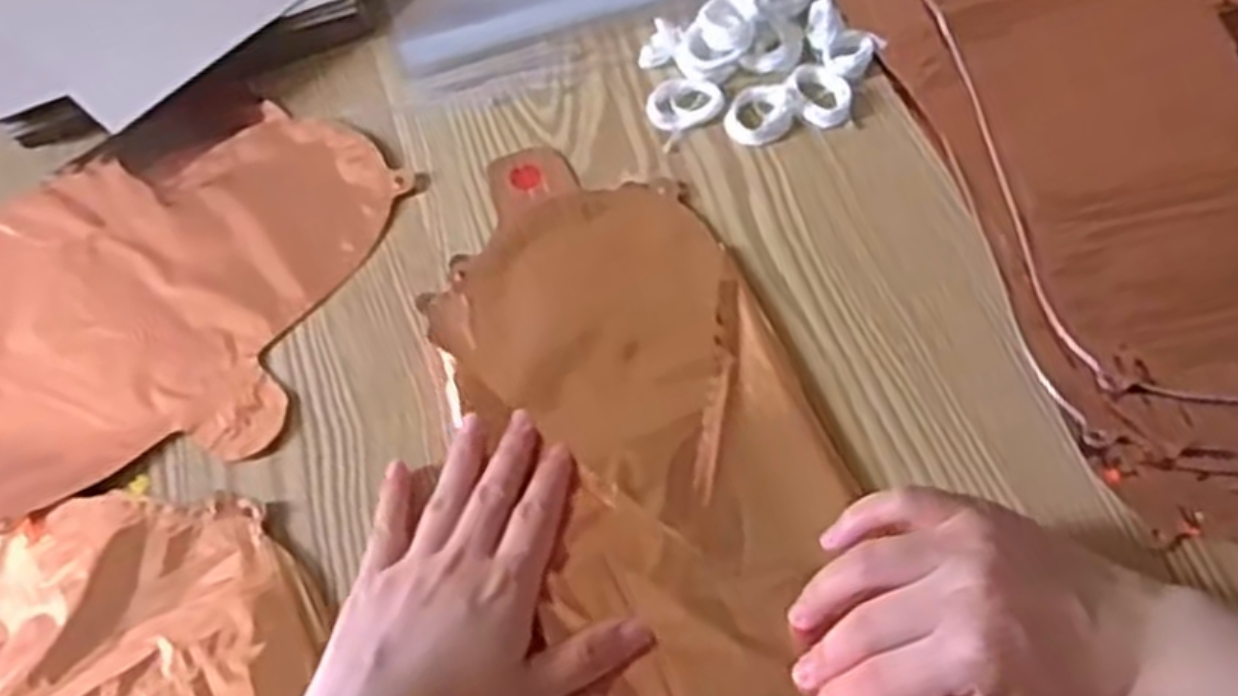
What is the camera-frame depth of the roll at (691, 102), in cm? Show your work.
Edges: (645, 105), (726, 105)
Actual span across the line of sight ≈ 4.0 cm
Apparent span = 726 - 645 = 81 px
Focal length ≈ 1130 px
Depth = focal length * actual span / apparent span = 1130 * 4.0 / 81 = 55.8 cm
